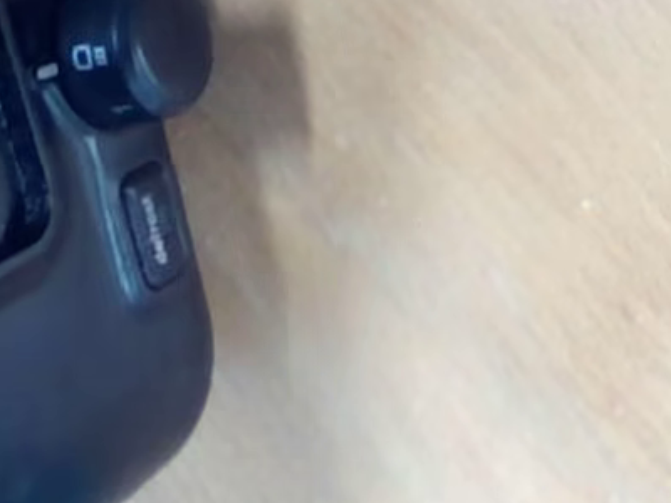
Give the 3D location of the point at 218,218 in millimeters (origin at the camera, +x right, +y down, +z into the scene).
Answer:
(-34, -10, 366)

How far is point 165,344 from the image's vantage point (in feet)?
1.022

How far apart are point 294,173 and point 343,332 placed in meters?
0.049

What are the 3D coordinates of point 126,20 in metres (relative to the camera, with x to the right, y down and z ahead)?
(-0.045, -0.051, 0.268)

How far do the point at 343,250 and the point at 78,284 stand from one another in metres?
0.094

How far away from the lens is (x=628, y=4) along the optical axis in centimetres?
29.1

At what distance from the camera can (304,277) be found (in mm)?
359

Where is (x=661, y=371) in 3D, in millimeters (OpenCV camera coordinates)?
(80, 30, 317)

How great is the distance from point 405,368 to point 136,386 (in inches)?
3.41

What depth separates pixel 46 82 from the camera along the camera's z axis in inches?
10.63

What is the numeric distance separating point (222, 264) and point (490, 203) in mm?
89

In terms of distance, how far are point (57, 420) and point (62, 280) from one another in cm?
3.2

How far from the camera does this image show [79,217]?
0.279 metres

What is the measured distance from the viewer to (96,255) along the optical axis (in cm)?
28.4

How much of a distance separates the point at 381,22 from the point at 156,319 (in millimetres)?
95

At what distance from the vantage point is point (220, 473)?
1.323 ft

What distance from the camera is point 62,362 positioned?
27.4 cm

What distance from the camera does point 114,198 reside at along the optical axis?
29.0cm
